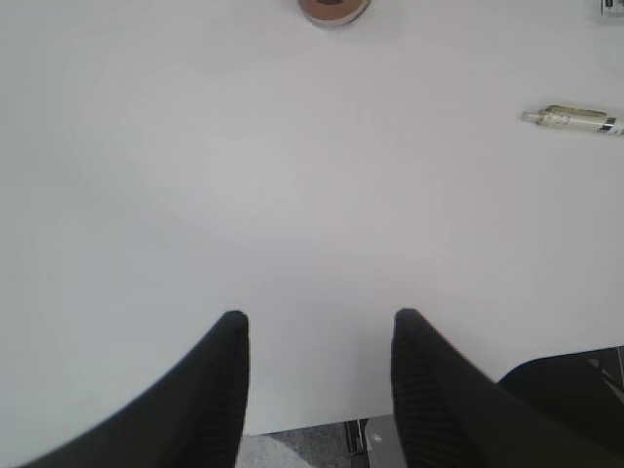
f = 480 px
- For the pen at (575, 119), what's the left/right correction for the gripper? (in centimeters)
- Estimate: 18.2 centimeters right.
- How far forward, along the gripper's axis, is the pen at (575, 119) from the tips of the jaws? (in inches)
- 9.6 inches along the approach axis.
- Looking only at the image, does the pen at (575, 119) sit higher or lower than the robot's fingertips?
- The pen at (575, 119) is higher in the image.
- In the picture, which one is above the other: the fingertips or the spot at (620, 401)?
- The fingertips appear above the spot at (620, 401) in the picture.
